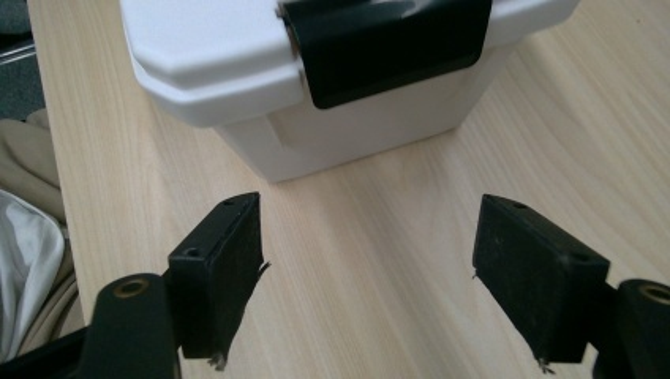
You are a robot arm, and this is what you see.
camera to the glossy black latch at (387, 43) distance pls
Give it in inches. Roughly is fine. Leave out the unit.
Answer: 4
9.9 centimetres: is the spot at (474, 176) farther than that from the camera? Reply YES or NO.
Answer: YES.
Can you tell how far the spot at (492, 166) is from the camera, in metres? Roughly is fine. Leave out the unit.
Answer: 0.25
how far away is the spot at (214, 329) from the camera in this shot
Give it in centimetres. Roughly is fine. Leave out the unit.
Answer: 7
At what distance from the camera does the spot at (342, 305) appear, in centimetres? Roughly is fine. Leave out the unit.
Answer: 23
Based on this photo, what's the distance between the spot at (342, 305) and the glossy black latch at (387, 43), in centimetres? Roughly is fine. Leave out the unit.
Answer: 17
